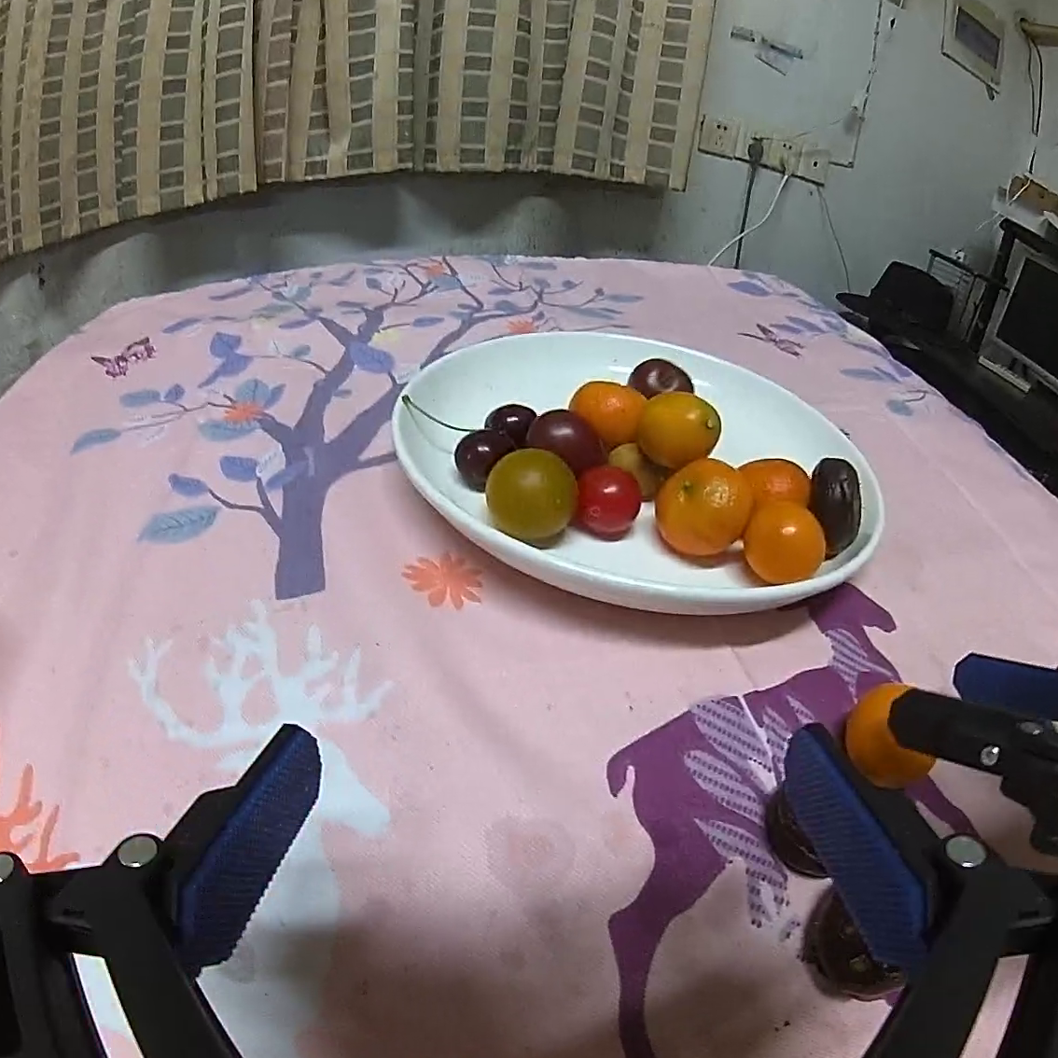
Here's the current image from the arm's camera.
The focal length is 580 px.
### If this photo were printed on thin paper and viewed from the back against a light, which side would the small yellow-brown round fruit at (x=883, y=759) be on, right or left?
left

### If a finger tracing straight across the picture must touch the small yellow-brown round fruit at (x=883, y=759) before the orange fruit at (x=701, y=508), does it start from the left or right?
right

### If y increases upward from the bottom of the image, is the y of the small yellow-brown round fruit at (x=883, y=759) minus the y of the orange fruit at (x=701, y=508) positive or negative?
negative

